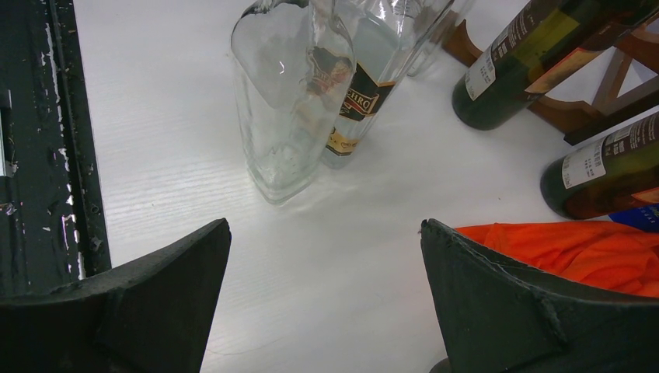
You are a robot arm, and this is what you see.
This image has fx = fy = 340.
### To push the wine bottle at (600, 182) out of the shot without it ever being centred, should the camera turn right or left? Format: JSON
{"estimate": "left"}

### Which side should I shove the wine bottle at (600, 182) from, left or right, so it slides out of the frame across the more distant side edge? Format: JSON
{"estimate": "right"}

